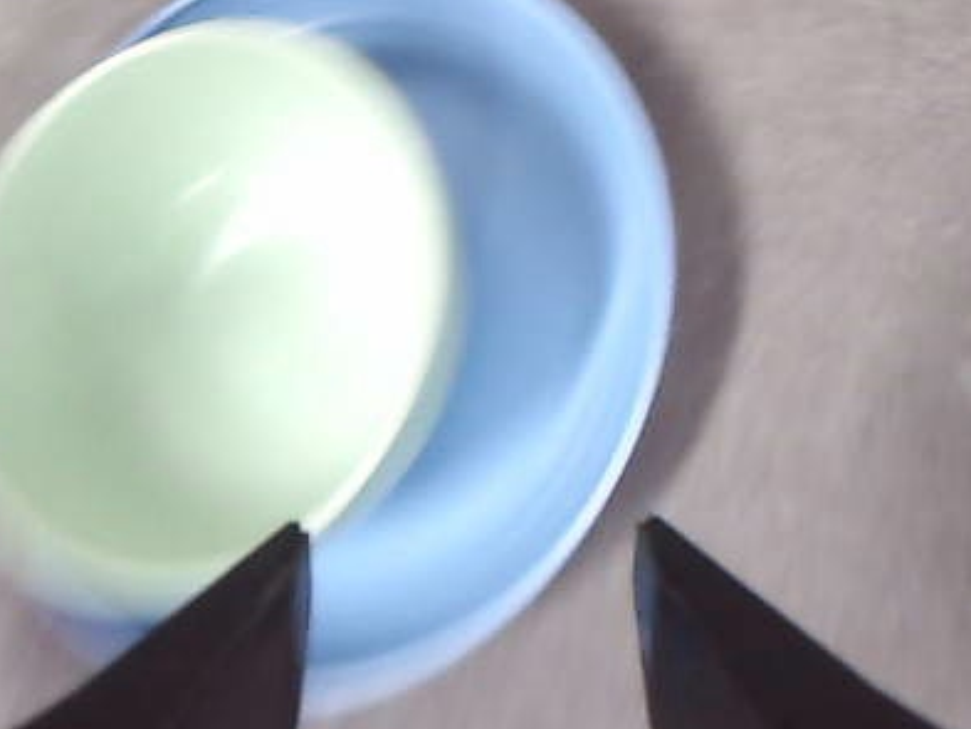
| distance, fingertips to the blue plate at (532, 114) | 187 millimeters |
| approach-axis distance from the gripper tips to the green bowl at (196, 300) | 188 millimeters |
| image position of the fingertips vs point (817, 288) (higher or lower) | lower |
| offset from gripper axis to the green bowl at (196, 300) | 77 millimeters left; 44 millimeters down |
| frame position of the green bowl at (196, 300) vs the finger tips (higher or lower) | higher |
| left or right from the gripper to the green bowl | left |
